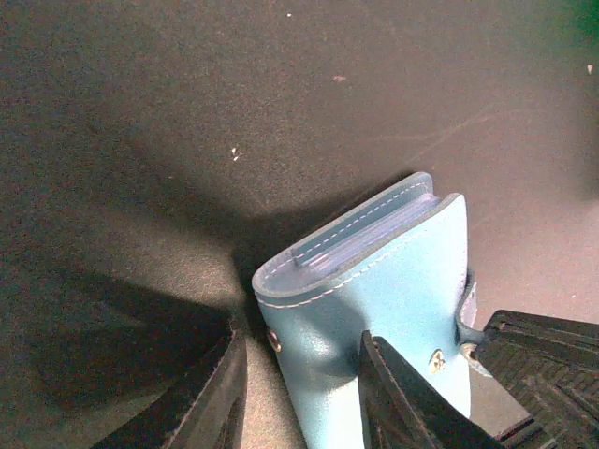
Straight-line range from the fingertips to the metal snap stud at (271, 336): 1 centimeter.
